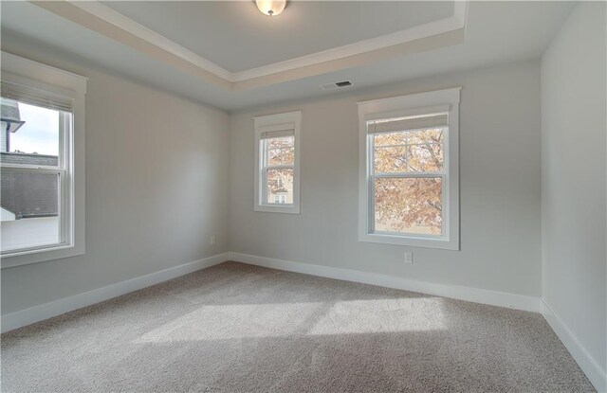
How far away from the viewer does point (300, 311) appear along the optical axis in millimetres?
2756

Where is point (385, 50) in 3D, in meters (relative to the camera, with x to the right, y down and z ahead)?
(0.80, -1.42, 2.76)

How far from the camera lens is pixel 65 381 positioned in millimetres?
1733

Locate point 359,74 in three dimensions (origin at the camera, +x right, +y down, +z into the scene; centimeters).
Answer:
(62, -134, 310)

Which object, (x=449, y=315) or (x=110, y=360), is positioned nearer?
(x=110, y=360)

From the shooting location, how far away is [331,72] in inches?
120

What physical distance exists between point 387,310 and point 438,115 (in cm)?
217

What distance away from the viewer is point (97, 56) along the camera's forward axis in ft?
8.86

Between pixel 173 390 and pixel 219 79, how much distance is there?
3196 millimetres

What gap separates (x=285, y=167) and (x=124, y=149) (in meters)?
2.03

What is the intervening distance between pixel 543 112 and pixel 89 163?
443cm

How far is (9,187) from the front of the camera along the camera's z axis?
238 centimetres

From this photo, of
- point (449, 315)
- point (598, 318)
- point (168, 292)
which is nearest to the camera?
point (598, 318)

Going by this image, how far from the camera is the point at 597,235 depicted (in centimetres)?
172

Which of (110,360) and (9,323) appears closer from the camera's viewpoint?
(110,360)

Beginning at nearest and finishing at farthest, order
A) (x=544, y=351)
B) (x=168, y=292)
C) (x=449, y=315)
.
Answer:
(x=544, y=351)
(x=449, y=315)
(x=168, y=292)

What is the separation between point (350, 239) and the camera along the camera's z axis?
3660mm

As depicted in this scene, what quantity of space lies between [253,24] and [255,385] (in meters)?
2.80

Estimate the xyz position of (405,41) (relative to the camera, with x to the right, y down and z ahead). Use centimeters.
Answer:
(96, -146, 266)

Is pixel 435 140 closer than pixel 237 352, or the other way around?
pixel 237 352

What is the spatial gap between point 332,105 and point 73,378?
3.59m

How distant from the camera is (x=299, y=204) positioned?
13.2ft

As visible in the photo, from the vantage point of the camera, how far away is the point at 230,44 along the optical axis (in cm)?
288
